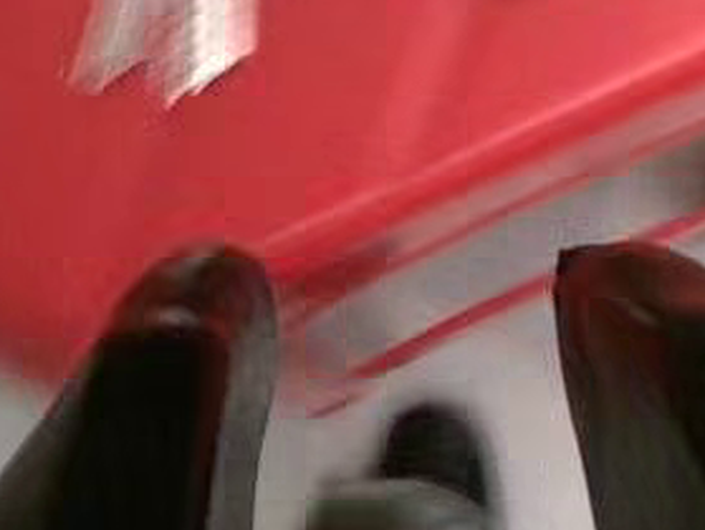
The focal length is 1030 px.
Depth reading at pixel (x=145, y=127) (cm)? A rough figure will do.
I'd say 20 cm.

What's the 3D distance pixel (x=668, y=31) to pixel (x=514, y=92) (cm)? A rough figure will do.
Straight line: 3 cm.

Give the depth of pixel (x=264, y=64) relative to the camera. Use cm. A rough figure will do.
Close to 19 cm.

I need to know which of pixel (x=261, y=238) and pixel (x=504, y=470) is farther from the camera.
Pixel (x=504, y=470) is further.

how far away is pixel (x=145, y=127) from pixel (x=246, y=61)
Use cm. A rough figure will do.
Around 2 cm, point to point.

Give me the range from the camera to pixel (x=668, y=31). Use cm. A rough figure will do.
Depth: 18 cm.

How long would a straight line from pixel (x=264, y=64) to pixel (x=261, y=238) be (cm)? A rough figure will do.
~3 cm

